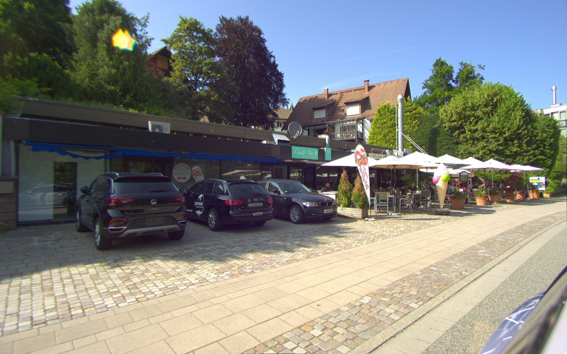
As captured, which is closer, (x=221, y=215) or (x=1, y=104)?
(x=221, y=215)

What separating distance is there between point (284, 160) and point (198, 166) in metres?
4.71

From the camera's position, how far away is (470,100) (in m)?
28.5

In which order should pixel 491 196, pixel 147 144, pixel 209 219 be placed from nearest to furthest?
pixel 209 219 < pixel 147 144 < pixel 491 196

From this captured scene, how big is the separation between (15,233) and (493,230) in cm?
1276

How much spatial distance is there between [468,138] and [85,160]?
30213 mm

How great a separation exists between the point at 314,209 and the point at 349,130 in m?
34.3

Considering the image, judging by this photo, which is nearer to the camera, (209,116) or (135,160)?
(135,160)

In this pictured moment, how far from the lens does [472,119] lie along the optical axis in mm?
27581

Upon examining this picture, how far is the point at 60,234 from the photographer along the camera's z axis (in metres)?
7.43

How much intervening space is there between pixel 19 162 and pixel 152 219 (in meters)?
6.99

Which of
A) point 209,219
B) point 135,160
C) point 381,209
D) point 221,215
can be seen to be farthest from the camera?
point 381,209

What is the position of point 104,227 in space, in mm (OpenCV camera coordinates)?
(-3387, 1000, 5657)

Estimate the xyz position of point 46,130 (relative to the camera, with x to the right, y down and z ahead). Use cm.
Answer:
(-703, -124, 883)

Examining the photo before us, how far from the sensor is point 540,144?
84.1 feet

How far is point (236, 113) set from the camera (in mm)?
39572

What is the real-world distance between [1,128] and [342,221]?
10.4 meters

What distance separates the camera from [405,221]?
988cm

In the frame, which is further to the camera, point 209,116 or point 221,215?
point 209,116

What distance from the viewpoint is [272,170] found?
671 inches

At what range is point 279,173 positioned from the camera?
1839cm

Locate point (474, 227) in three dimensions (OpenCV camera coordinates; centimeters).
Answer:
(563, 151, 845)

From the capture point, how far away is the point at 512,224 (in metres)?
9.02
